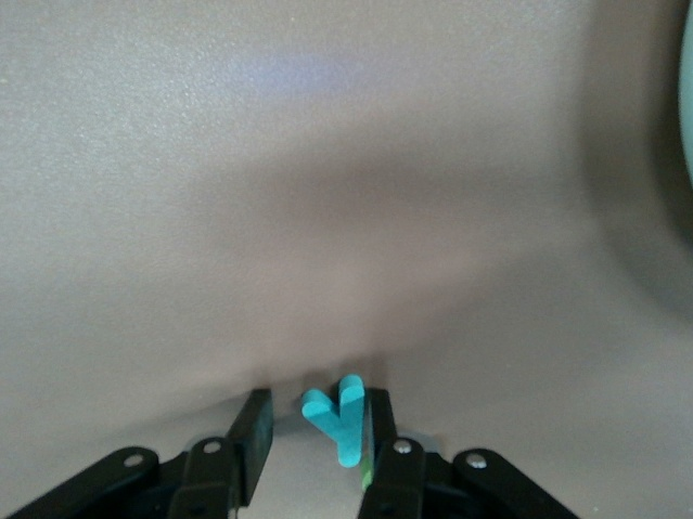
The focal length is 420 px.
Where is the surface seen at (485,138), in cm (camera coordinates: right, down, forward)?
(4.5, -4.0, 13.7)

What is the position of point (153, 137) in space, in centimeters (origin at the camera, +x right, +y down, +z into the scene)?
(-6.0, -3.8, 13.0)

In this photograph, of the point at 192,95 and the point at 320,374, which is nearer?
the point at 192,95

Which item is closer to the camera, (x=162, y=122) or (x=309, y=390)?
(x=162, y=122)

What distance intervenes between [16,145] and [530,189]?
165mm

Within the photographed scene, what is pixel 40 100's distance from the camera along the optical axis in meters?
0.126

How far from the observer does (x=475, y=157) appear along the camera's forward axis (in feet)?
0.453

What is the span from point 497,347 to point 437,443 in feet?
0.153

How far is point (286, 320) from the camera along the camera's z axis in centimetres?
14.9

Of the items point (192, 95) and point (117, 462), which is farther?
point (192, 95)

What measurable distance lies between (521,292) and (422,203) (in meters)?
0.050

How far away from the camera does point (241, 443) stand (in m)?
0.121

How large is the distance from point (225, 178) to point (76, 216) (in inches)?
1.96

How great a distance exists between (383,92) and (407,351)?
0.090 meters

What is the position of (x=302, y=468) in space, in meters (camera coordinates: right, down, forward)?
(-0.018, 0.083, 0.166)

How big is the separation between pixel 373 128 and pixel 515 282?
7.4cm

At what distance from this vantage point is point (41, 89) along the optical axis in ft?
0.411

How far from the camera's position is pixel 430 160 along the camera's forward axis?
0.451 feet

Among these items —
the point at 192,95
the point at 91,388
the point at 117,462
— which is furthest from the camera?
the point at 91,388

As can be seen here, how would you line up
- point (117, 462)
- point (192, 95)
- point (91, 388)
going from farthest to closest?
1. point (91, 388)
2. point (192, 95)
3. point (117, 462)

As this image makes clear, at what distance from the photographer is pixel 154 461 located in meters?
0.110

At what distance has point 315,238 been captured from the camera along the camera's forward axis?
0.465 ft

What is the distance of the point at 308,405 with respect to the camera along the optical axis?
15.0cm
